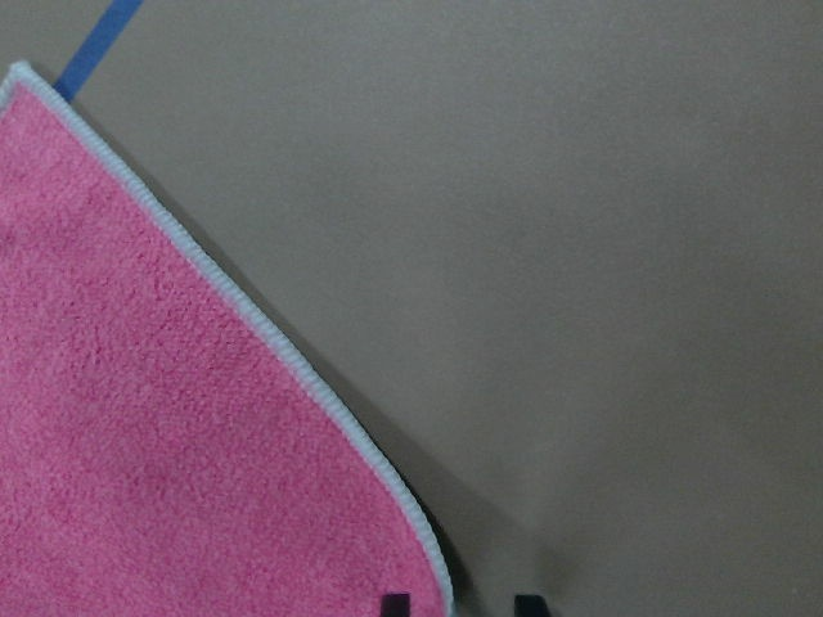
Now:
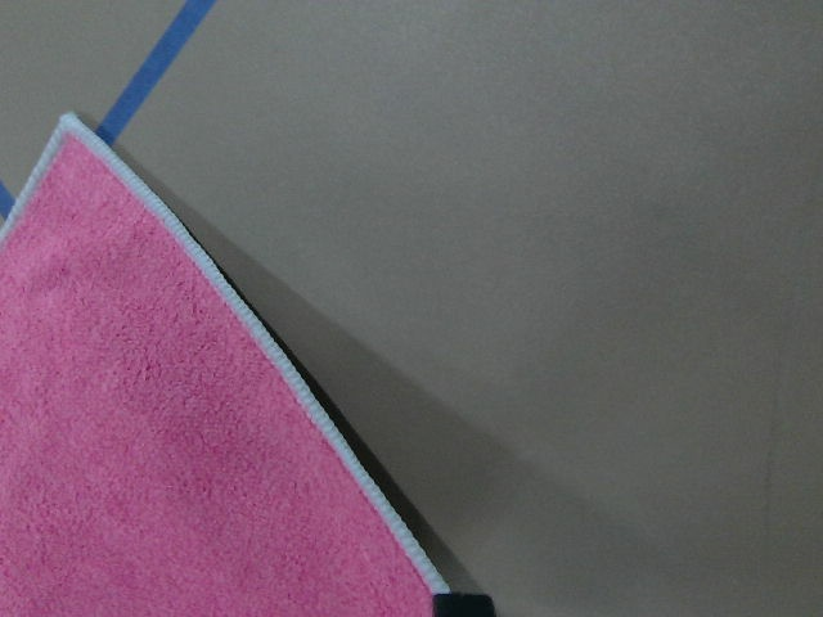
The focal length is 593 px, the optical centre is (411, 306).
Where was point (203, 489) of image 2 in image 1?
[156, 488]
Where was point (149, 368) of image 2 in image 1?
[100, 350]
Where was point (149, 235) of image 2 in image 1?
[107, 200]
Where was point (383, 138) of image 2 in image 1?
[374, 95]
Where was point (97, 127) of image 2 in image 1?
[54, 81]
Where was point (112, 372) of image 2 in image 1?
[58, 354]
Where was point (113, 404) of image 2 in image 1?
[59, 390]
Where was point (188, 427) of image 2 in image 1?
[142, 417]
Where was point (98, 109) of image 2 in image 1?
[55, 63]
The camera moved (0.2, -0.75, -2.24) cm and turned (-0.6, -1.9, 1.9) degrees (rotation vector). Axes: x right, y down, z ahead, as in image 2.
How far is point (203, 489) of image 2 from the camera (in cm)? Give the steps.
In image 1: (156, 488)
Lens distortion: small
With the camera's turn undone = (156, 488) rotated by (0.6, 1.9, -1.9) degrees = (186, 487)
Disparity in x = 186 - 203 = -17 px
Pixels from centre = 186 - 411 = -225 px
Depth = (focal length · move right - pixels from centre · move ahead) / disparity = (593 · 0.2 - (-225) · (-2.24)) / (-17) = (118.6 - 504) / (-17) = -385.4 / (-17) = 22.7 cm
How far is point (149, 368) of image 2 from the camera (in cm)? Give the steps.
In image 1: (100, 350)
Lens distortion: small
With the camera's turn undone = (100, 350) rotated by (0.6, 1.9, -1.9) degrees = (126, 353)
Disparity in x = 126 - 149 = -23 px
Pixels from centre = 126 - 411 = -285 px
Depth = (focal length · move right - pixels from centre · move ahead) / disparity = (593 · 0.2 - (-285) · (-2.24)) / (-23) = (118.6 - 638.4) / (-23) = -519.8 / (-23) = 22.6 cm
